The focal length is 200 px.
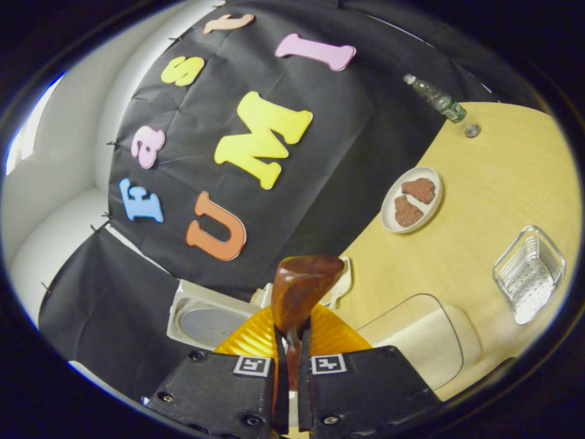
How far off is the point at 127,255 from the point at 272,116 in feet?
3.573

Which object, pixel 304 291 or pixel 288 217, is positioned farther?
pixel 288 217

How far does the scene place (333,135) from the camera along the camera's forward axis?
1.997 feet

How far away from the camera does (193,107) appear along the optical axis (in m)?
0.639

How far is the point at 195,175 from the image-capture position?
30.16 inches

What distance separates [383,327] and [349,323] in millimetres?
132

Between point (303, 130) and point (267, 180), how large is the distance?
25.6 centimetres

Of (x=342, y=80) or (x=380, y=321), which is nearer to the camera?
(x=380, y=321)

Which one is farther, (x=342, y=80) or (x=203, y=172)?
(x=203, y=172)

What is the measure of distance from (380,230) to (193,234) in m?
0.818

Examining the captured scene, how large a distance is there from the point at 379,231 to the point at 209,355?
60.9 centimetres

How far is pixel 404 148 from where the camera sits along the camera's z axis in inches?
22.66

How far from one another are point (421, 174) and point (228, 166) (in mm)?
692

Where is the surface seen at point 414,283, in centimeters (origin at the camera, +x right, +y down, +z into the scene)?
(25.4, 14.9, 32.6)

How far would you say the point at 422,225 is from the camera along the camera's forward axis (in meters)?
0.399

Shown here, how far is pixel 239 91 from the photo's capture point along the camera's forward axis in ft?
1.942

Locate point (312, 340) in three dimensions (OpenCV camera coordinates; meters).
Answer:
(0.011, 0.073, 0.085)

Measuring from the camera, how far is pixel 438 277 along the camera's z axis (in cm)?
27.5

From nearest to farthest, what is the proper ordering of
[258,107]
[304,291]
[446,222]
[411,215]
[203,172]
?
[304,291] < [446,222] < [411,215] < [258,107] < [203,172]

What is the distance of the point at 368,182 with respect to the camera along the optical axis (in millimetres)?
657

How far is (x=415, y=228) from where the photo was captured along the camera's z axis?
1.348ft

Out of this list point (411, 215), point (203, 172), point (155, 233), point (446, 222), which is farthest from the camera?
point (155, 233)

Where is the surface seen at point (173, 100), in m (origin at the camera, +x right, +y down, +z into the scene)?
(-0.558, -0.645, 0.628)
